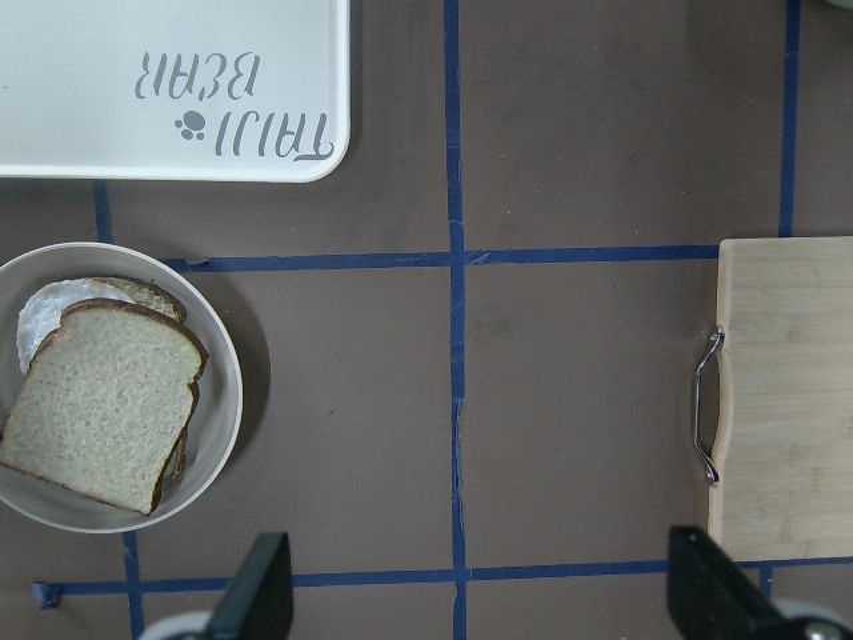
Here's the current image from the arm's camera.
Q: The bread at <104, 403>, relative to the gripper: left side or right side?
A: Pretty sure it's left.
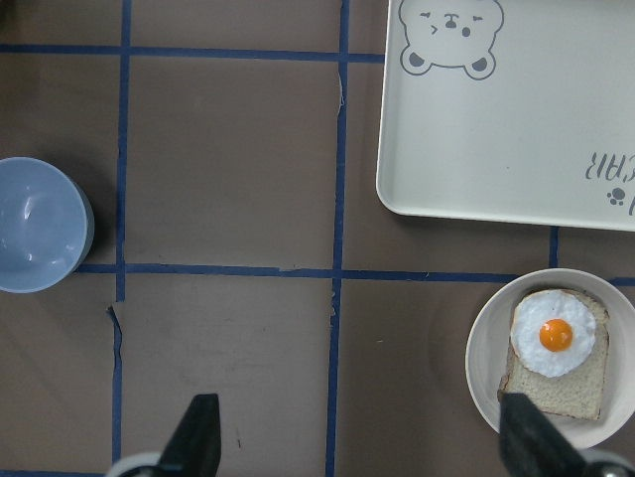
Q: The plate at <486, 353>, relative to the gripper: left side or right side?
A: Pretty sure it's right.
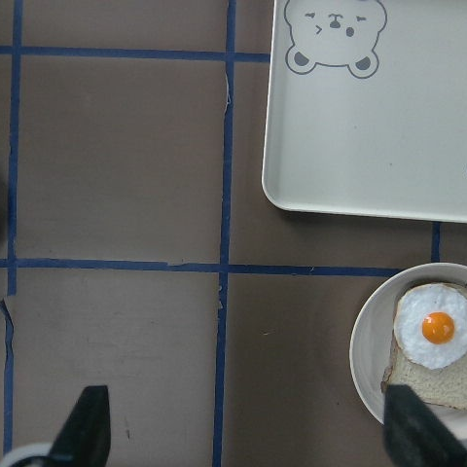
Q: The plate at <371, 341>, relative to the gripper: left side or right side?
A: Pretty sure it's right.
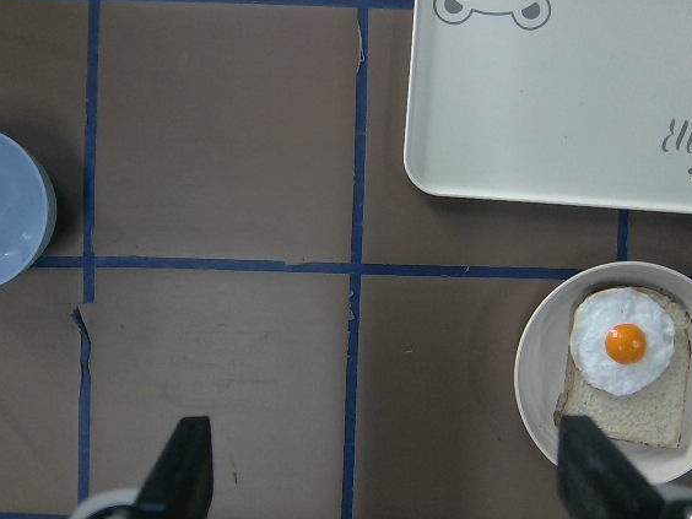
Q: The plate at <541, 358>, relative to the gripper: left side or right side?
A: Pretty sure it's right.
